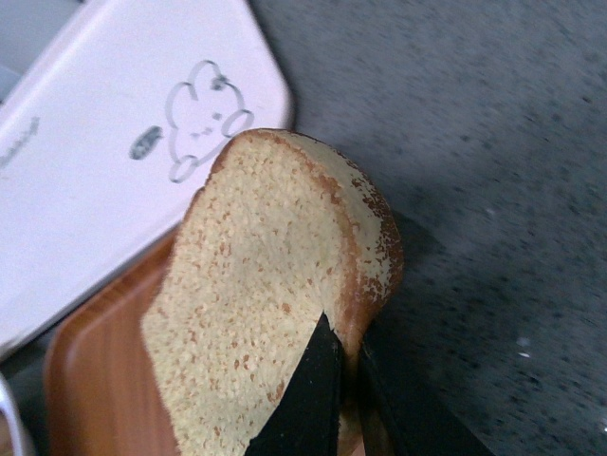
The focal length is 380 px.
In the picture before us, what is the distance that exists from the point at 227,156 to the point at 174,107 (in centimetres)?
13.3

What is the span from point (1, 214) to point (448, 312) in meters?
0.419

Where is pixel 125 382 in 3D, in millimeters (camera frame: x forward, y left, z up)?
(221, 105, -88)

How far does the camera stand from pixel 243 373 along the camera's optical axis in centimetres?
12.5

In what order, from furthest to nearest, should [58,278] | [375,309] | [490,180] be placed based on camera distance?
1. [58,278]
2. [490,180]
3. [375,309]

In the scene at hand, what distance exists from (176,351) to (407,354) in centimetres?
9.7

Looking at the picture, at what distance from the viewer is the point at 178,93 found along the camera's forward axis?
252 mm

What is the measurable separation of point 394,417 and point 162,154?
231mm

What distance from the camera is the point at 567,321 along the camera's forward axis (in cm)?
12.2

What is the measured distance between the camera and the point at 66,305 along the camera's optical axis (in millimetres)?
264

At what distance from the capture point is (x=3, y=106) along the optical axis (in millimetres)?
388

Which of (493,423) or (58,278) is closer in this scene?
(493,423)

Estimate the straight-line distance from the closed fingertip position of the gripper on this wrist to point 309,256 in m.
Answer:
0.018

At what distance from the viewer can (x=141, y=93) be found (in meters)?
0.276

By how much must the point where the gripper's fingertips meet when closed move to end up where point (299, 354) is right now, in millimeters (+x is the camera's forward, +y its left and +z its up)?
(3, 9, -11)

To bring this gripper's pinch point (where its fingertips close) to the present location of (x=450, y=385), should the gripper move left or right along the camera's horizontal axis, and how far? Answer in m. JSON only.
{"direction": "right", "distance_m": 0.045}

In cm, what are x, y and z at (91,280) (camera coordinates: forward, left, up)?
(25.7, 14.6, -3.3)

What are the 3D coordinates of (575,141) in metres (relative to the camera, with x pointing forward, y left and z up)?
(0.131, -0.095, 0.032)

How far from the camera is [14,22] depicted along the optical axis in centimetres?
32.5

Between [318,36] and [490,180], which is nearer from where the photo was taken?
[490,180]

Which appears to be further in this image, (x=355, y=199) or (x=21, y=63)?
(x=21, y=63)

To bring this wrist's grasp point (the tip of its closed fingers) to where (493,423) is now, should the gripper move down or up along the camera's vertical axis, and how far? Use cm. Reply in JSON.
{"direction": "down", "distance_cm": 4.2}

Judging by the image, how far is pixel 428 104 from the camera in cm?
16.2

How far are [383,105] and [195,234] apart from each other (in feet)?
0.336

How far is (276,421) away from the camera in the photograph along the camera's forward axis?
6.3 centimetres

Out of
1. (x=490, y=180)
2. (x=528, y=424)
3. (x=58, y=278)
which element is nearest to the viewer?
(x=528, y=424)

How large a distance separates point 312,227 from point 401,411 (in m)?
0.051
